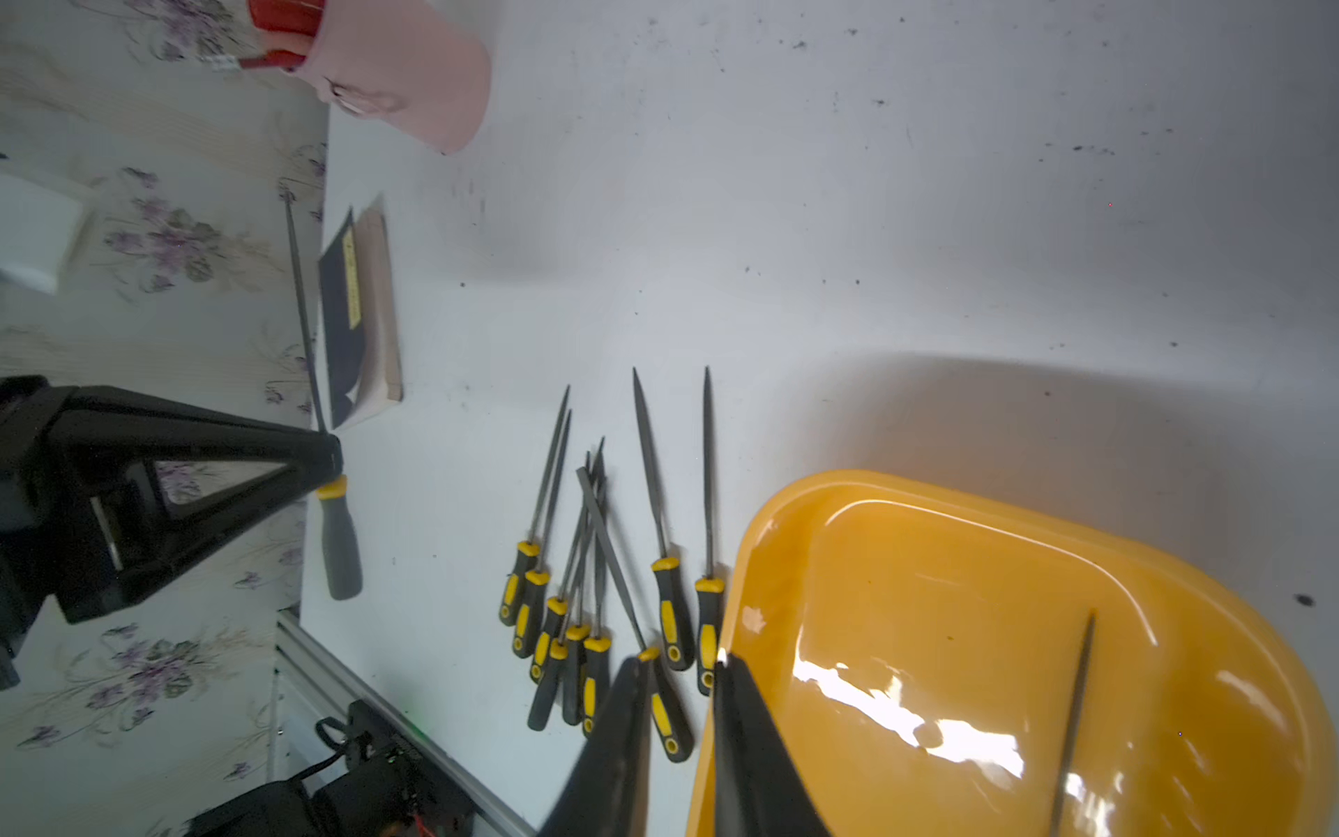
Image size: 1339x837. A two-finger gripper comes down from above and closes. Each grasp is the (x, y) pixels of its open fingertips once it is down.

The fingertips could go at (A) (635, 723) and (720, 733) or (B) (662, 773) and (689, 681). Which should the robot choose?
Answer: A

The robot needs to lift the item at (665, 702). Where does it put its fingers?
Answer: [[649, 720], [696, 716]]

